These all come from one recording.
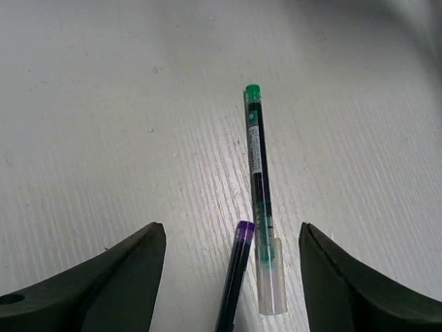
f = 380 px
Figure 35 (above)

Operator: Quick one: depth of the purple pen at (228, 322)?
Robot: about 20.8cm
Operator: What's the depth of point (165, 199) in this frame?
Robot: about 22.8cm
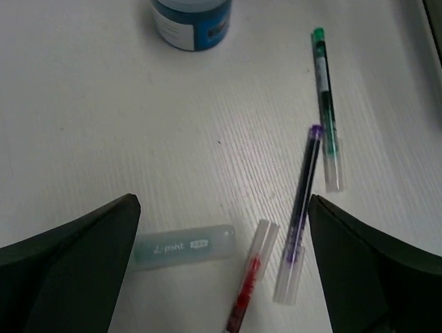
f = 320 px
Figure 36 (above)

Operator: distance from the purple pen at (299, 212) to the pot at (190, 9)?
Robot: about 16.6cm
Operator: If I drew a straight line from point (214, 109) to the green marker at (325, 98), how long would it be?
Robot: about 9.3cm
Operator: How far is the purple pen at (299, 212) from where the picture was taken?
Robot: about 24.4cm
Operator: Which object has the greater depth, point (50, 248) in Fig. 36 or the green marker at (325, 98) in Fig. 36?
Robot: the green marker at (325, 98) in Fig. 36
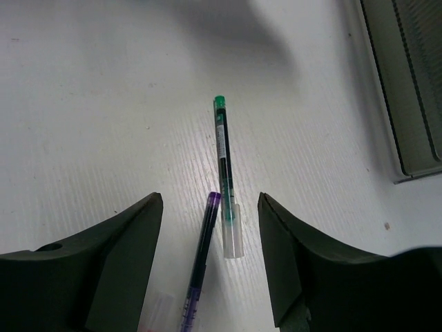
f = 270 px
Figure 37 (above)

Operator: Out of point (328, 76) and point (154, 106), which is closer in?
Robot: point (154, 106)
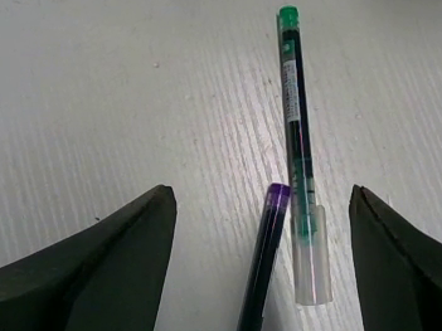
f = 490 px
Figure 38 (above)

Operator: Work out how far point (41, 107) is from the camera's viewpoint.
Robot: about 23.2cm
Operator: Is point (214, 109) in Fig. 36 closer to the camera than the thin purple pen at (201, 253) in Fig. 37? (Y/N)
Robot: N
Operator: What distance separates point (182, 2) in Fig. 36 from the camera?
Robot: about 21.0cm
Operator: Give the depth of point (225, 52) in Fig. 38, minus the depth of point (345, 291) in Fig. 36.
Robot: 13.9cm
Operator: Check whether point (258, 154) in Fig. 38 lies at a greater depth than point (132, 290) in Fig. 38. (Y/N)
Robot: Y
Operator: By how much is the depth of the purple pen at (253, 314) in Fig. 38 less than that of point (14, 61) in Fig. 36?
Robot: 4.3cm
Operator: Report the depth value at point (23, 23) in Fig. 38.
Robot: about 23.8cm
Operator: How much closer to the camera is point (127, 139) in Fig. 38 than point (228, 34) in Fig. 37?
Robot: 3.9cm
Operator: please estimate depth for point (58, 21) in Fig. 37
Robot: about 24.3cm
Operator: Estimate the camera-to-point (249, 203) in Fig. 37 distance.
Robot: about 23.5cm
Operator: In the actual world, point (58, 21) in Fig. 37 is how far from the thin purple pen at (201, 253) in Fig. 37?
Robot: about 24.1cm
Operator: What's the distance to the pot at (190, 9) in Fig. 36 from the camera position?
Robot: about 21.5cm
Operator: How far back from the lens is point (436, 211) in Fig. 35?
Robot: about 24.1cm
